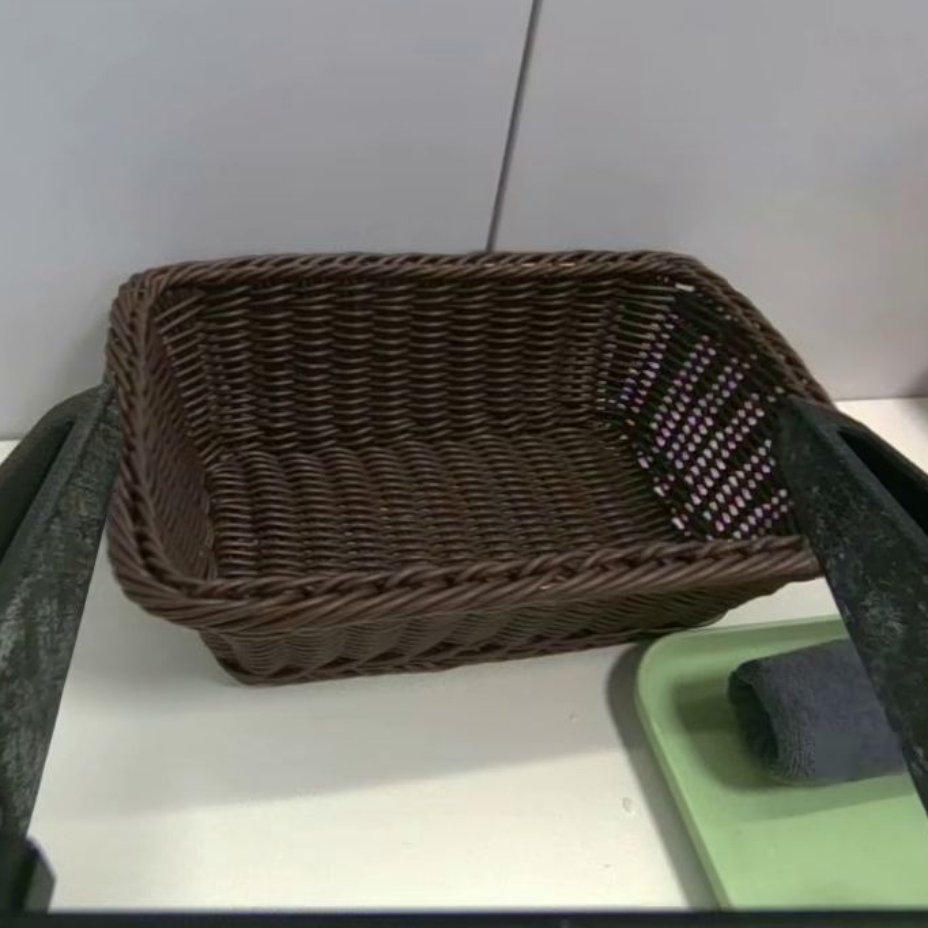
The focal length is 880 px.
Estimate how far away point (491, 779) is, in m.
0.341
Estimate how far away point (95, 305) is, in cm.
41.5
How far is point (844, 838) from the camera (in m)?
0.330
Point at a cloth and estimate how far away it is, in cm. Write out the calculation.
Pixel: (808, 710)
Edge pixels: (796, 649), (830, 784)
Size in pixels = √((830 - 796)² + (784 - 649)²) = 139 px
Real size ≈ 4.9 cm
Distance from the camera = focal length × real size / size in pixels = 880 × 4.9 / 139 = 31.0 cm
